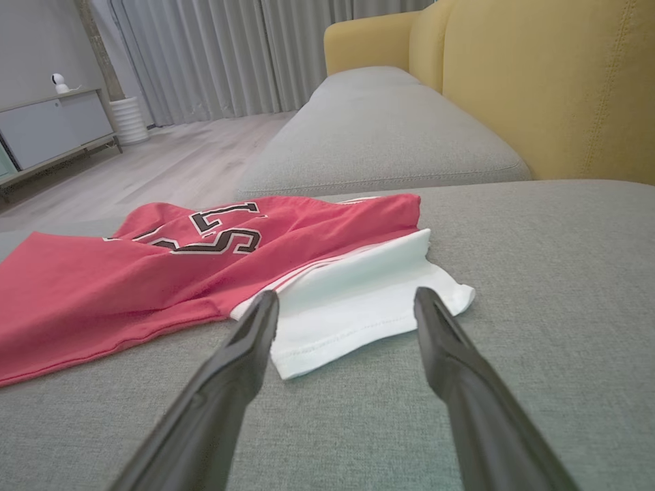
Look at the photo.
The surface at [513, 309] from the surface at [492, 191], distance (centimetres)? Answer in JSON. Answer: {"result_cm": 21.7}
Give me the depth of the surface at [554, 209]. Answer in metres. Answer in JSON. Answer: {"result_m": 0.319}
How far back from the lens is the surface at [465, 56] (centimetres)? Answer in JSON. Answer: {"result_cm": 106.4}
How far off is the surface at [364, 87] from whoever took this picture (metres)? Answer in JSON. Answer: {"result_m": 1.429}
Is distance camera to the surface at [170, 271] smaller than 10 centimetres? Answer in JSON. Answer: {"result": false}
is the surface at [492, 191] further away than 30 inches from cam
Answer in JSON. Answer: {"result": false}
